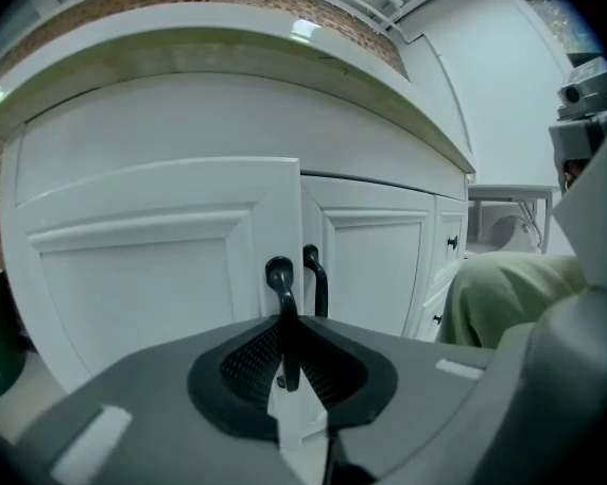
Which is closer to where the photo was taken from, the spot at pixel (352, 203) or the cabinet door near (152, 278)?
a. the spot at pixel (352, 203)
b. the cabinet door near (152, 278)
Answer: b
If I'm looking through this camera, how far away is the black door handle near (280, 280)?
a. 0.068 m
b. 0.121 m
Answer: b
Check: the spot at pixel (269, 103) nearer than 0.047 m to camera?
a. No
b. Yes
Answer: a
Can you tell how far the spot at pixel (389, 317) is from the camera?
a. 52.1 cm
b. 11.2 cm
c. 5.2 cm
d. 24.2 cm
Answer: d
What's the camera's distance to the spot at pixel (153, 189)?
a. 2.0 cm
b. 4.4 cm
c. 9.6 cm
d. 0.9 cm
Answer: c
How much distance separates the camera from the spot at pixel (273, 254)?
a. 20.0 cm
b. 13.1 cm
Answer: b
